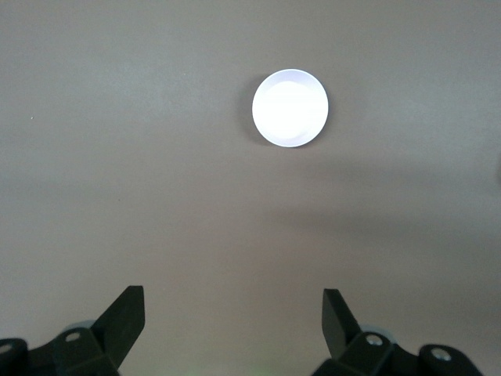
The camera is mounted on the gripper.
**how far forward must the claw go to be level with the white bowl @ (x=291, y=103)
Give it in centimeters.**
36.7 cm

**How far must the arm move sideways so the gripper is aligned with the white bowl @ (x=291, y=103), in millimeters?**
75 mm right

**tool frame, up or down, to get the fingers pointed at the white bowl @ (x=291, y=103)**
up

